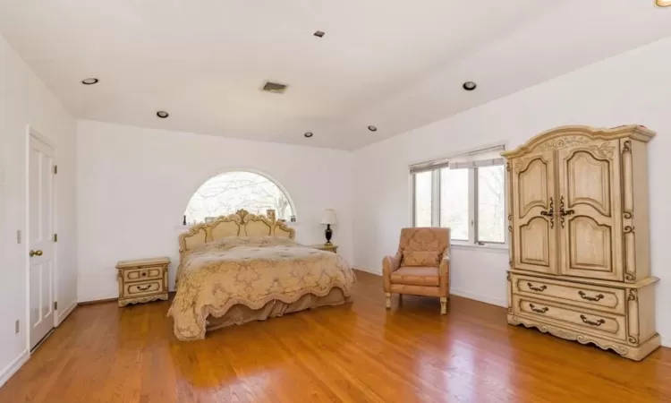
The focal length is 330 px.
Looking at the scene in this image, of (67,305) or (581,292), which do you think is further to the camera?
(67,305)

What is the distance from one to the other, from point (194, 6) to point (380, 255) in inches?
192

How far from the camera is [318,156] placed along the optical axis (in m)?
6.77

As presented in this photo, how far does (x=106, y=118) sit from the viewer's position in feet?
15.5

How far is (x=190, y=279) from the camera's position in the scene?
3.44 meters

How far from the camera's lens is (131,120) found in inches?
191

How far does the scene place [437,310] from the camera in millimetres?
4102

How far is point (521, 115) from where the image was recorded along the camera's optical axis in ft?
13.0

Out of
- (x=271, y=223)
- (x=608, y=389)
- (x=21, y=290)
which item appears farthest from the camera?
(x=271, y=223)

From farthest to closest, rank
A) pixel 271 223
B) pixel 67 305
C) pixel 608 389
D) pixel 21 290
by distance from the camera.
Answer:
pixel 271 223, pixel 67 305, pixel 21 290, pixel 608 389

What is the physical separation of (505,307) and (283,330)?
8.97ft

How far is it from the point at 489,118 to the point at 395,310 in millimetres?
2761

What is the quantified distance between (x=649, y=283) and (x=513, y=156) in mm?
1580

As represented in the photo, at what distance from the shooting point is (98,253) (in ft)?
15.4

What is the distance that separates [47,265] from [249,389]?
2692mm

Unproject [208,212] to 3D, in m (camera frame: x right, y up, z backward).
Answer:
(-2.17, -0.19, -5.64)

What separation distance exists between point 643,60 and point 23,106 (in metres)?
5.54

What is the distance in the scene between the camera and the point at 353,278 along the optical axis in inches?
178

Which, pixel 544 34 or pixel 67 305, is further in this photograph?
pixel 67 305

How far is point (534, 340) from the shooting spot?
10.0 ft

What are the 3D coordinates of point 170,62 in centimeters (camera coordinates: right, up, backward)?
(-171, 144, -342)

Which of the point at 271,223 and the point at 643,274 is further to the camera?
the point at 271,223

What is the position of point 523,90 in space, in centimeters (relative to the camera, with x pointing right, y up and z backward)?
(224, 132, -392)
